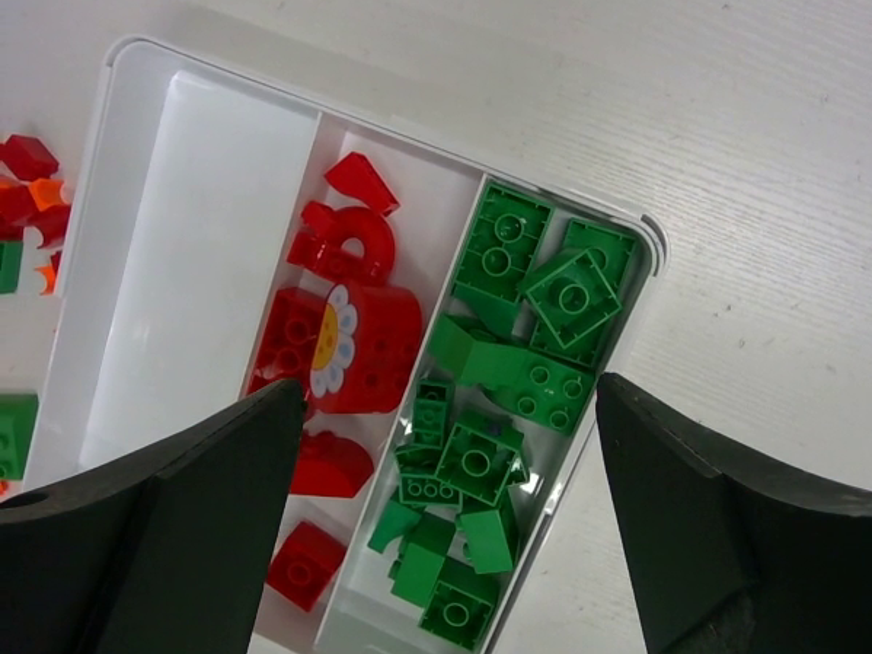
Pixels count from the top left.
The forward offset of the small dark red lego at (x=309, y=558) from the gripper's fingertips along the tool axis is 16 millimeters.
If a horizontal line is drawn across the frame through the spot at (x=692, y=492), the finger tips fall above it.
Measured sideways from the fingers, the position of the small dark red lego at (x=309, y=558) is 80 millimeters left.
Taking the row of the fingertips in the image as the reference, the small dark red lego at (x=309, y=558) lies below it.
